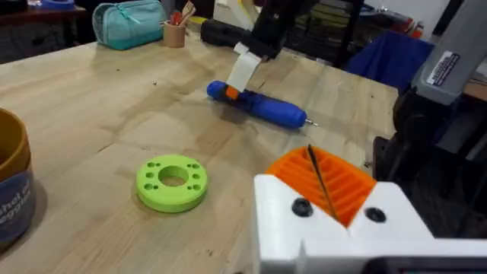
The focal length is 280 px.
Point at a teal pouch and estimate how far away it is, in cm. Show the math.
Position in the image: (125, 21)
Opposite edges: (93, 28), (159, 22)
Span in the image = √((159 − 93)² + (28 − 22)²) = 66 px
Actual span ≈ 17.2 cm
Distance = focal length × actual span / span in the image = 280 × 17.2 / 66 = 73.0 cm
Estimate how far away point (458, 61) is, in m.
0.36
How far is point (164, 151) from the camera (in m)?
0.41
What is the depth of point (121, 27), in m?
0.66
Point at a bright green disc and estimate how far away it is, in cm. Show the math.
Position in the image: (168, 199)
Opposite edges: (136, 183), (206, 183)
Span in the image = 206 − 136 = 70 px
Actual span ≈ 8.3 cm
Distance = focal length × actual span / span in the image = 280 × 8.3 / 70 = 33.2 cm
